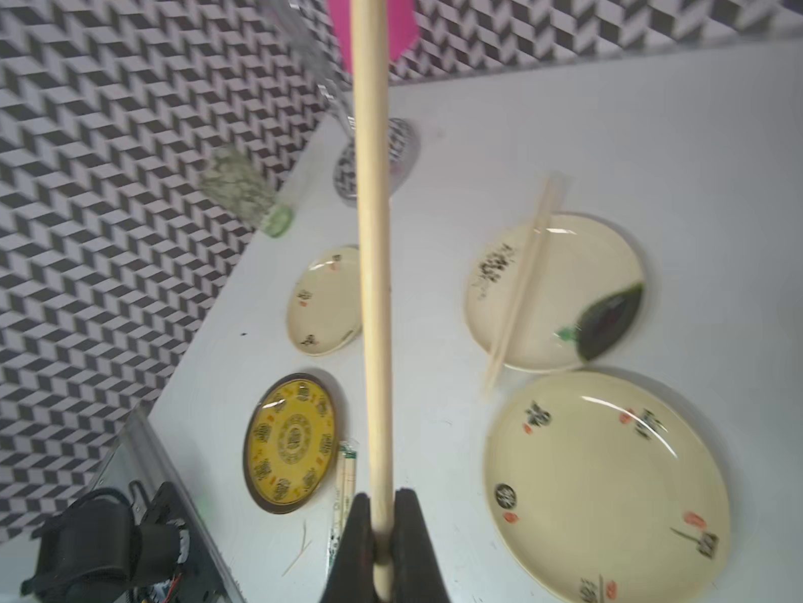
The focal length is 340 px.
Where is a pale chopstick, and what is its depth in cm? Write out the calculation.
Position in the image: (553, 192)
Opposite edges: (482, 390), (559, 173)
Size in the image = √((559 − 482)² + (390 − 173)²) = 230 px
Real size ≈ 24.4 cm
Distance from the camera = focal length × real size ÷ size in the image = 340 × 24.4 ÷ 230 = 36.1 cm
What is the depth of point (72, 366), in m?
0.56
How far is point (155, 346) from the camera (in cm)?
64.1
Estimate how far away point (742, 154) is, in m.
0.30
